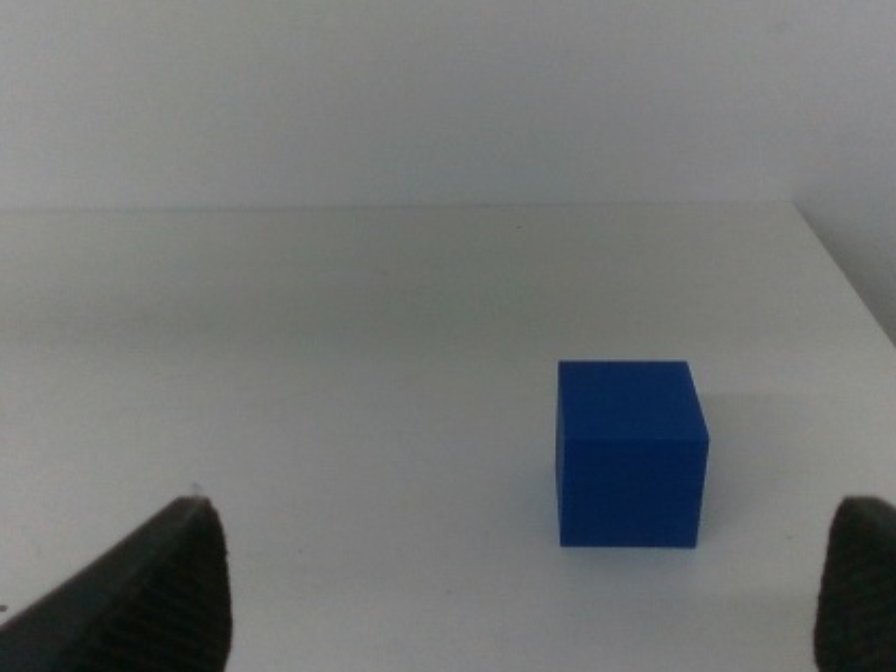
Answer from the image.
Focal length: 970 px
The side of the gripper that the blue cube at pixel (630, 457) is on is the right.
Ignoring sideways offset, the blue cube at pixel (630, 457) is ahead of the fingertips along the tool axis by 19.5 centimeters.
